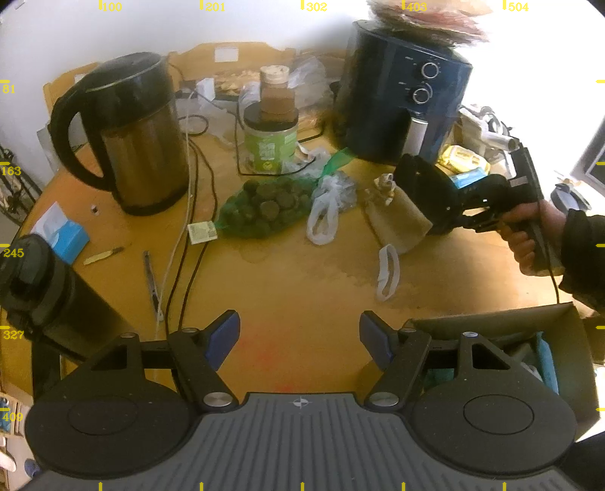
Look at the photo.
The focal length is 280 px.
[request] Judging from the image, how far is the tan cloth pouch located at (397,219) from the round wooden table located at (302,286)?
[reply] 7.2 inches
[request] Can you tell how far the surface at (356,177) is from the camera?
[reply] 20.6 inches
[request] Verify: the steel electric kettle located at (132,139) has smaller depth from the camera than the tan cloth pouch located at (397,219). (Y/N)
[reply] Y
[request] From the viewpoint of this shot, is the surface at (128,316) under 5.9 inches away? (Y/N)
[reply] N
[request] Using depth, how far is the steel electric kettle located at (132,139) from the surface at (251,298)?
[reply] 11.1 inches
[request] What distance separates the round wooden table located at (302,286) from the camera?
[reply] 15.0 inches
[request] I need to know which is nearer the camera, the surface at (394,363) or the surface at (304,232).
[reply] the surface at (394,363)
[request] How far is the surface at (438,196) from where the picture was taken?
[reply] 15.4 inches
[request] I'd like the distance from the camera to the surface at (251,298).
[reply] 14.3 inches
